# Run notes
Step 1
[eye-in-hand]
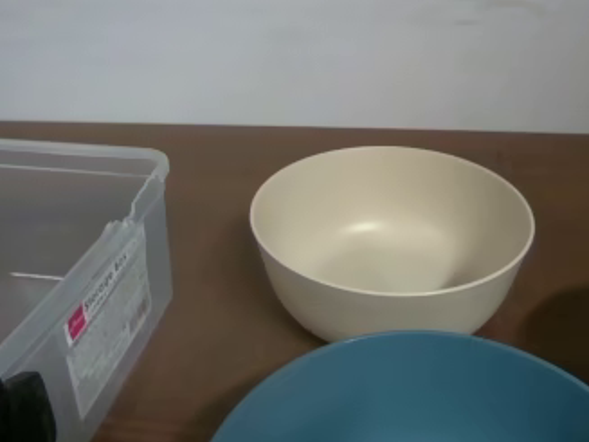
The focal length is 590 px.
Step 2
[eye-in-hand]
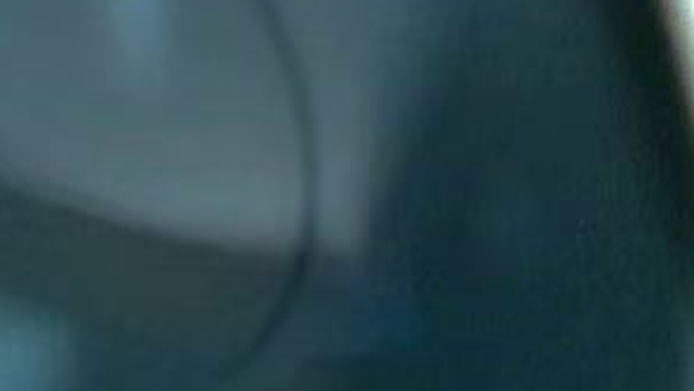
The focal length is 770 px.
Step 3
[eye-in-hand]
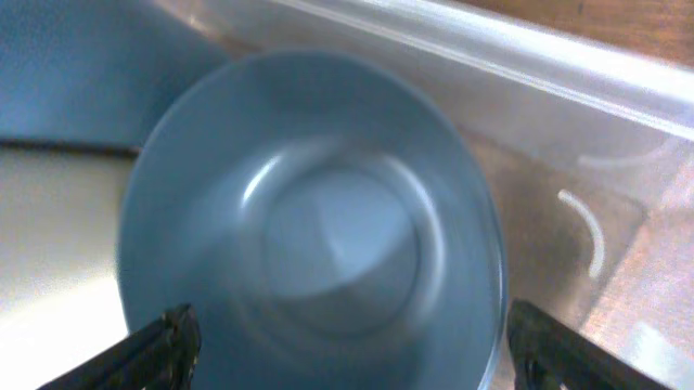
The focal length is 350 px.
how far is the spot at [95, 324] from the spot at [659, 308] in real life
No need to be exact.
around 37 cm

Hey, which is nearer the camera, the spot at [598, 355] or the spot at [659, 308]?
the spot at [598, 355]

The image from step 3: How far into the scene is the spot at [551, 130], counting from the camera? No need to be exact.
around 16 cm

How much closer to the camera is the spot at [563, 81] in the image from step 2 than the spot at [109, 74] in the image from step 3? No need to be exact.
8 cm

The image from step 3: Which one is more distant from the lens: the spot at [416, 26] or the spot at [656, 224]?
the spot at [416, 26]

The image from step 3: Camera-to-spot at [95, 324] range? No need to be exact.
around 29 cm

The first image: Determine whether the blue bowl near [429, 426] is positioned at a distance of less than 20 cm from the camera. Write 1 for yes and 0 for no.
0

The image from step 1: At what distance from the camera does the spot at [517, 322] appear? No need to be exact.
around 36 cm

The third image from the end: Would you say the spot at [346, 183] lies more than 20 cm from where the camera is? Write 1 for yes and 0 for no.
1

